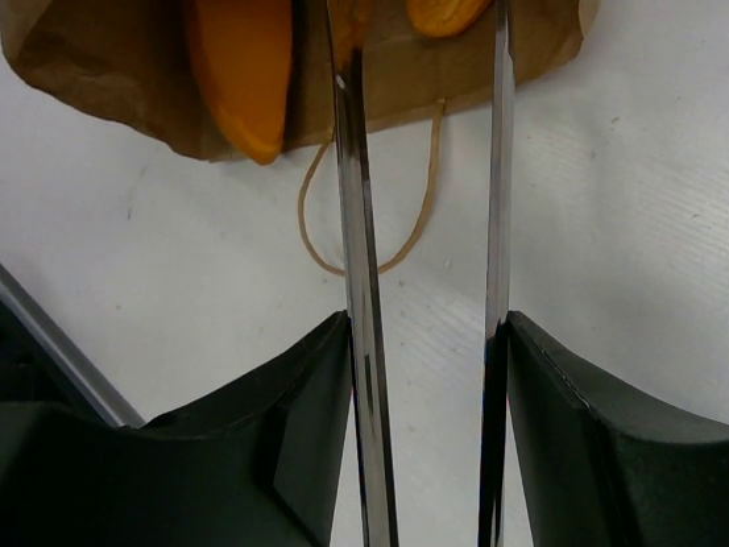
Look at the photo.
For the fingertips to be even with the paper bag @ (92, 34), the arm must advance 0.136 metres.
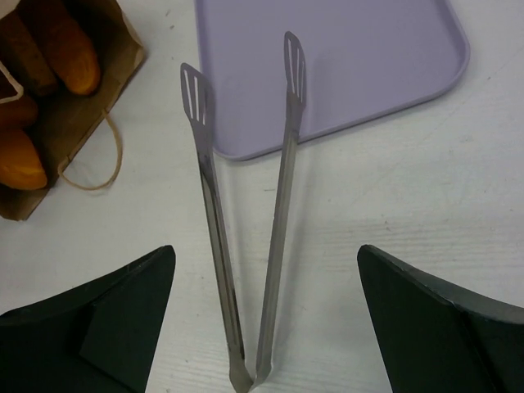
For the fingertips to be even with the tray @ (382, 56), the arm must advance 0.180 metres.
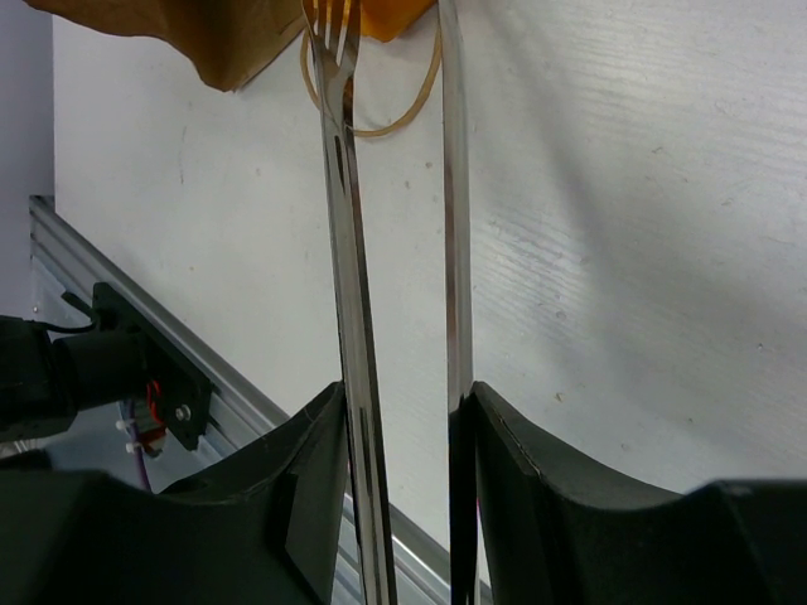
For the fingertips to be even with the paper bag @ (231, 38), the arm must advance 0.240 metres.
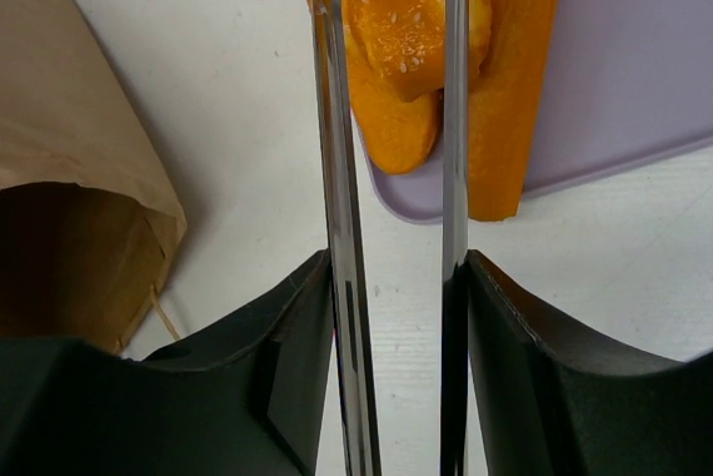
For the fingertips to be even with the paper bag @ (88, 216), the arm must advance 0.172 metres.
